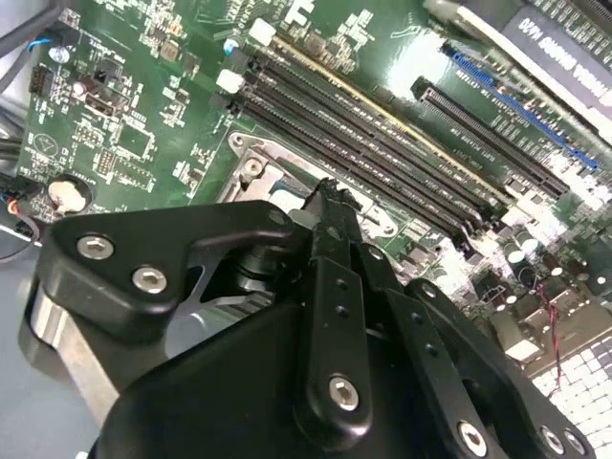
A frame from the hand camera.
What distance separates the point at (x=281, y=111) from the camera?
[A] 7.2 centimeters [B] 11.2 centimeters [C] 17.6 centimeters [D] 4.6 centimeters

C

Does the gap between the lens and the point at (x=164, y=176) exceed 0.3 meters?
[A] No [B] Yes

A

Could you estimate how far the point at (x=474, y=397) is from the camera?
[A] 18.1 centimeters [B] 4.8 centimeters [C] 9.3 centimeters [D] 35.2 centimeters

C

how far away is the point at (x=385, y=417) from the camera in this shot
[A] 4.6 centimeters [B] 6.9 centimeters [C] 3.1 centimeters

B

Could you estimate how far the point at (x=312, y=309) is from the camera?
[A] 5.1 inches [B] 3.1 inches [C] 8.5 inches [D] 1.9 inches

B

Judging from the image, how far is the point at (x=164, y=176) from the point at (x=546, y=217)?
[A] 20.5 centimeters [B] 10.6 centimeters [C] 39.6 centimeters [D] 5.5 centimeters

A

